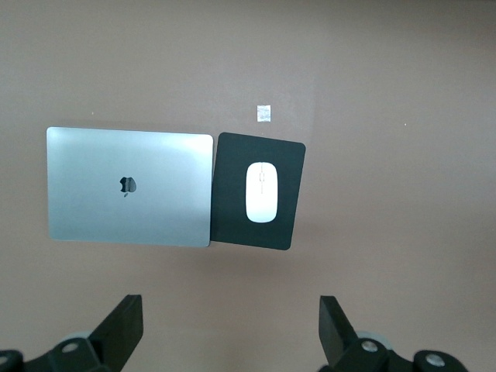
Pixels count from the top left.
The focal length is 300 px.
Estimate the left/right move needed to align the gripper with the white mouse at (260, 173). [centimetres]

2.9 centimetres to the right, approximately.

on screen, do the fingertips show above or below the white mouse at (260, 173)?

The fingertips appear below the white mouse at (260, 173) in the photo.

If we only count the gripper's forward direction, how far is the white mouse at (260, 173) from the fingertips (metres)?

0.403 metres along the approach axis.

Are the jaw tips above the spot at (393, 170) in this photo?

No.

